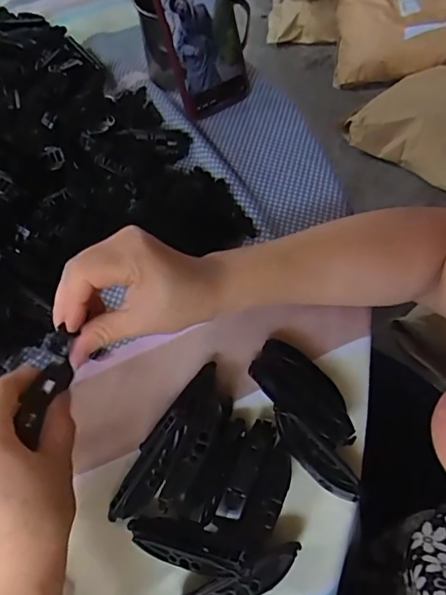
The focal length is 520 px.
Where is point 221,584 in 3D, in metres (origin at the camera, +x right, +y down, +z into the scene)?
(-0.001, 0.170, 0.301)

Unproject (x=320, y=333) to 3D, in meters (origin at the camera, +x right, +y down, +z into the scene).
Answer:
(0.078, 0.028, 0.409)

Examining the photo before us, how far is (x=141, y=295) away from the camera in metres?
0.32

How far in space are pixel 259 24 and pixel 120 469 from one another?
245.4cm

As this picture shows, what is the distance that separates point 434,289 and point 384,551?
0.29 meters

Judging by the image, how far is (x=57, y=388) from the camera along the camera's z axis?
327 mm

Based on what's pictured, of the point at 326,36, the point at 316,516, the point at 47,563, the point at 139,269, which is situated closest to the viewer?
the point at 47,563

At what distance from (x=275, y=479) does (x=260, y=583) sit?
6.1cm

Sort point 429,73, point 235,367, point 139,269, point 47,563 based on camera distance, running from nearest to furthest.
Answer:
point 47,563
point 139,269
point 235,367
point 429,73

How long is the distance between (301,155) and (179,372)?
254mm

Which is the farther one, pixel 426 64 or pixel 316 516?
pixel 426 64

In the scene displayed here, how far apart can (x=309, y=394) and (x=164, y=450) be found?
102 millimetres

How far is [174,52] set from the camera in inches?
20.32

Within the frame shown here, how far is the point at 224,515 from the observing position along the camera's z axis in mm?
325

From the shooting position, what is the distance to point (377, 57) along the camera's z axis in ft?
6.06

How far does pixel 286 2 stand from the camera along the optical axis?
1.96 metres

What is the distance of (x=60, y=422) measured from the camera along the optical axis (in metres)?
0.31

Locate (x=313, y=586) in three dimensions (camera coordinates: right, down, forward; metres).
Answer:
(0.055, 0.176, 0.310)

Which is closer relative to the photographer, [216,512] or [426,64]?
[216,512]

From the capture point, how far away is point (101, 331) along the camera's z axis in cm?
31.9

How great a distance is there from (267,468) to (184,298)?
0.12 metres

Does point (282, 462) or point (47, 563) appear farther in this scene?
point (282, 462)

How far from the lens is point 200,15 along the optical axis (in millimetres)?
509
